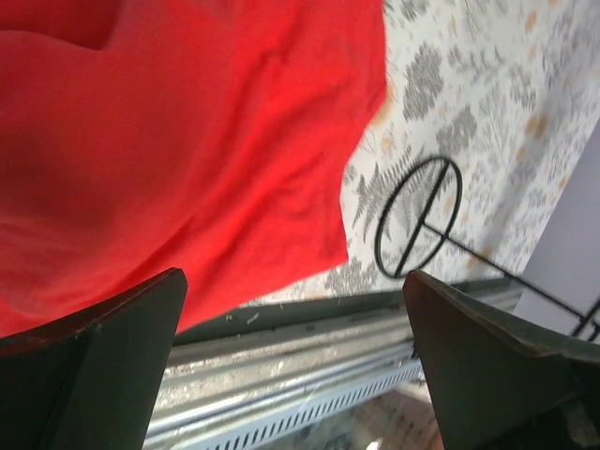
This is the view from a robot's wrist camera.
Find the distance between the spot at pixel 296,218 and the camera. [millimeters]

258 mm

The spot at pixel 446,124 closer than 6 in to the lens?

no

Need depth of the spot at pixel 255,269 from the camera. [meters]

0.248 m

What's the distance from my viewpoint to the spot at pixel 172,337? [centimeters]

13.5 cm

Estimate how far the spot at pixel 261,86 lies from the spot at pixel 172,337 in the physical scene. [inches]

5.3 in

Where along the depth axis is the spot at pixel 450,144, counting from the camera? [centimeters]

38.1 cm

